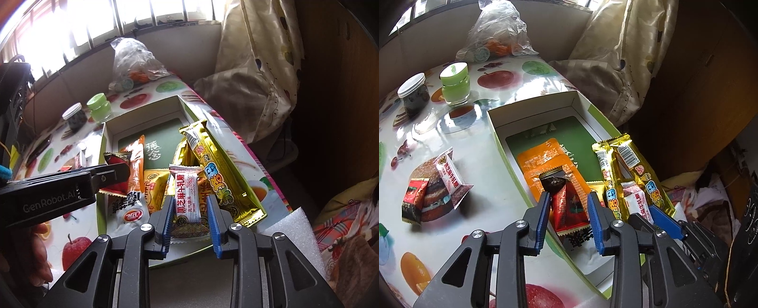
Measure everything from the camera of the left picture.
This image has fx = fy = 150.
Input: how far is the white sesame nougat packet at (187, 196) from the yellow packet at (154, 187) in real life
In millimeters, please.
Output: 48mm.
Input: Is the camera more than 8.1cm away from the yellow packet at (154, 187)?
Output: Yes.
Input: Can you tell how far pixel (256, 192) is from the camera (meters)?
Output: 0.149m.
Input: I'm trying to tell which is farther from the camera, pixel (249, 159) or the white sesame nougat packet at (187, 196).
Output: Pixel (249, 159).
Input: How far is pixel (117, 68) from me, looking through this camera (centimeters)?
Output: 37.5cm.
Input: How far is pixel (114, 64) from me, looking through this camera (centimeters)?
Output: 36.8cm.
